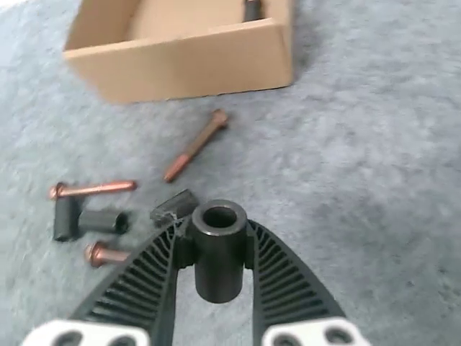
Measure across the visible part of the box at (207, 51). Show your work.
Physical size ≈ 18.8 cm
Edge pixels: (63, 51), (292, 51)
Apparent size = 292 − 63 = 229 px
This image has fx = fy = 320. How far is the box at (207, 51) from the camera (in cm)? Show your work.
Depth = focal length × physical size / apparent size = 320 × 18.8 / 229 = 26.3 cm
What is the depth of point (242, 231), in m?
0.11
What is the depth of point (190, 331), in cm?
21.5
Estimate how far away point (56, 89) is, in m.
0.36
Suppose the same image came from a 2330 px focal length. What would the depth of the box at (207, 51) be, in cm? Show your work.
Depth = focal length × physical size / apparent size = 2330 × 18.8 / 229 = 191.3 cm
